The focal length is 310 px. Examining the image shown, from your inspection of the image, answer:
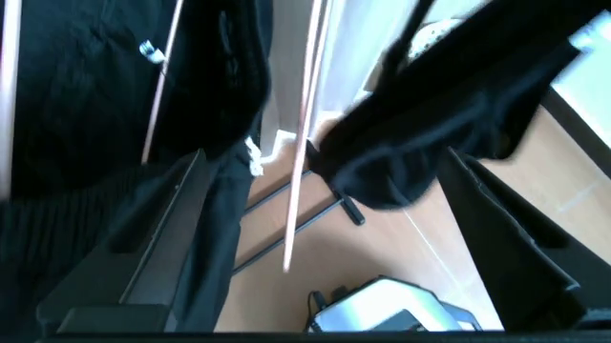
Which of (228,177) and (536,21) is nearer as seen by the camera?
(536,21)

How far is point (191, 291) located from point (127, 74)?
0.19 meters

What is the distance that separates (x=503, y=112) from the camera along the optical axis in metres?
0.28

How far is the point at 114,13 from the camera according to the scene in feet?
0.70

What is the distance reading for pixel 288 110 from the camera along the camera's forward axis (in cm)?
107.9

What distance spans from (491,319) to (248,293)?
90.3 centimetres

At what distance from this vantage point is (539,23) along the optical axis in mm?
250

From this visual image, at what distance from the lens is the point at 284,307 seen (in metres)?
1.14

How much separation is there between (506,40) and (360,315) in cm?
82.1

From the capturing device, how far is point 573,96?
128.0cm

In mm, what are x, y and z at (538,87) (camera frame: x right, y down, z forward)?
(199, -71, 259)

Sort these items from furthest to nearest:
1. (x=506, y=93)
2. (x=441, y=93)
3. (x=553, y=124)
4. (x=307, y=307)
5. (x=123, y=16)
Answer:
1. (x=553, y=124)
2. (x=307, y=307)
3. (x=441, y=93)
4. (x=506, y=93)
5. (x=123, y=16)

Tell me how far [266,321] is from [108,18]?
1.12m

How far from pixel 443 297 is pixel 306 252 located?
0.54 meters

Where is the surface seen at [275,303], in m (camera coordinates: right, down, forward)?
(-0.096, 0.483, 1.138)

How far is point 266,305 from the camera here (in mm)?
1135

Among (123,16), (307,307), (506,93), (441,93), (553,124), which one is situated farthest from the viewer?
(553,124)

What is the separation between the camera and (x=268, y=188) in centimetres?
125.6

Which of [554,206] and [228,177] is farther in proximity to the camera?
[554,206]

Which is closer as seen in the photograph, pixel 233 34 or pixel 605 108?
pixel 233 34

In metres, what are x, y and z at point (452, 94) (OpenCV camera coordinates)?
(0.150, -0.077, 0.311)

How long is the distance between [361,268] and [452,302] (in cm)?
36.3

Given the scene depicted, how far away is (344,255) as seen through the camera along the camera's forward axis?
3.918 ft
